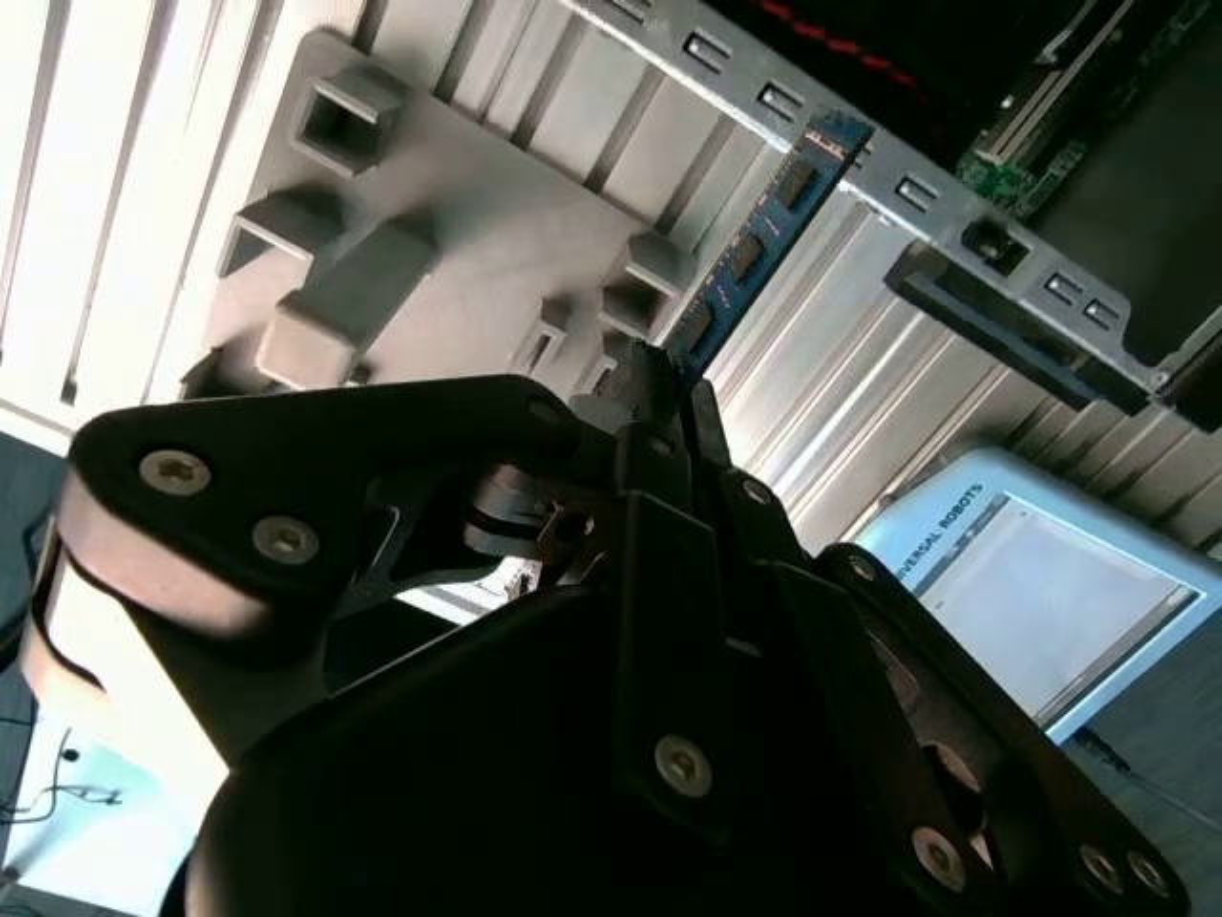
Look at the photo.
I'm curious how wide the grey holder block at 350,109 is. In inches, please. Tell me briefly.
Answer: roughly 1.6 inches
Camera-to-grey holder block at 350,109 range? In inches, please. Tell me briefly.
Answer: Close to 12.9 inches.
